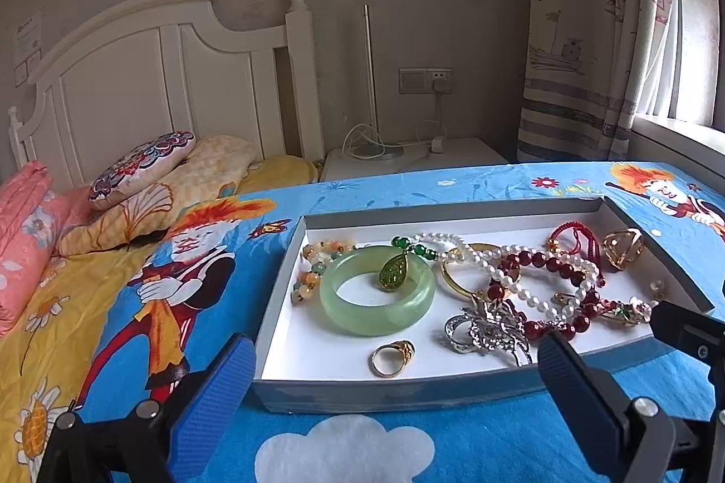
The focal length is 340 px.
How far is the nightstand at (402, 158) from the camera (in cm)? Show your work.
Physical span ≈ 51.0 cm
Edge pixels: (324, 166), (493, 149)
Apparent span = √((493 - 324)² + (166 - 149)²) = 170 px
Distance = focal length × physical span / apparent span = 340 × 51.0 / 170 = 102.0 cm
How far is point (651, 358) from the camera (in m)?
0.165
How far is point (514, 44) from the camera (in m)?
0.983
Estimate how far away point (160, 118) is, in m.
0.917
